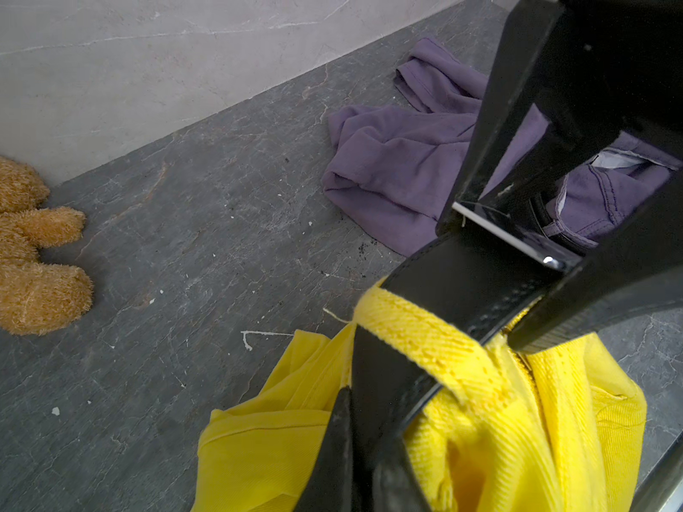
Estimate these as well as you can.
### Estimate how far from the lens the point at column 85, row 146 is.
0.479 metres

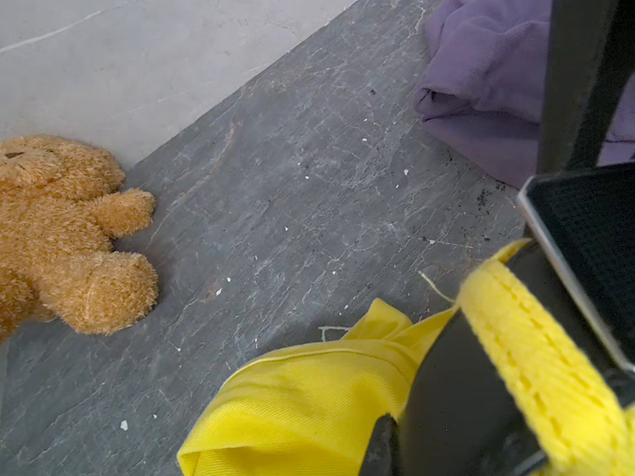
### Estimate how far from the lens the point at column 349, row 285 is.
0.348 metres

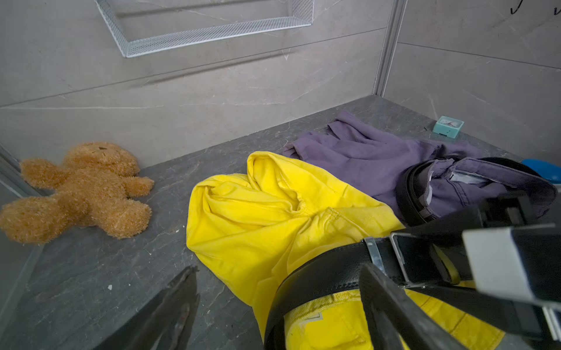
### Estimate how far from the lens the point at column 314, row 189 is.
0.389 metres

